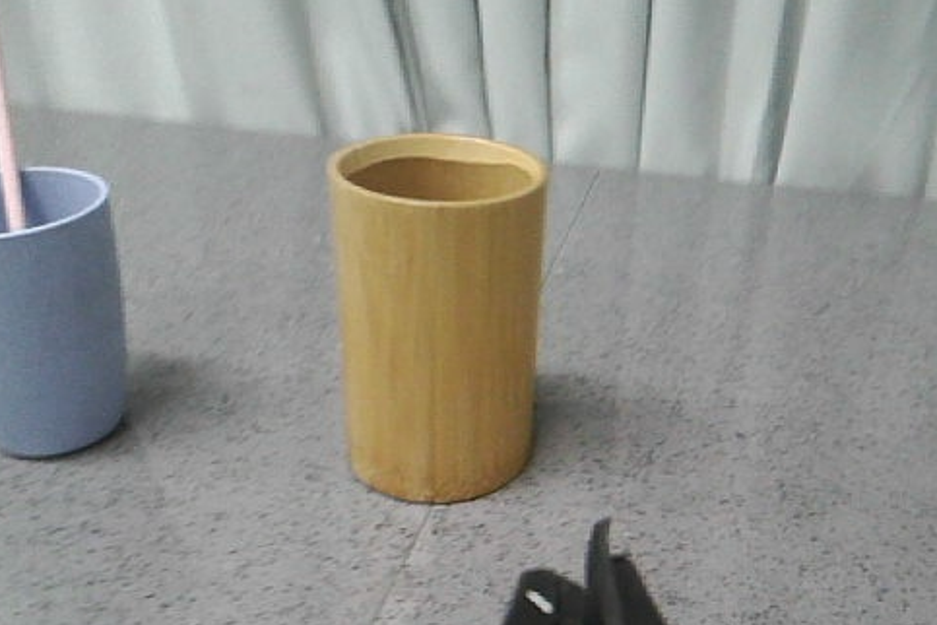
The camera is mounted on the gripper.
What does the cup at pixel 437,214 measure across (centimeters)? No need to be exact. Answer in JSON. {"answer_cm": 8}
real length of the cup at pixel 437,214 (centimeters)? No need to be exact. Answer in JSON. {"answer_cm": 15}
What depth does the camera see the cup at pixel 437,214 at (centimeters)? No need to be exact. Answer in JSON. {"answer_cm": 33}
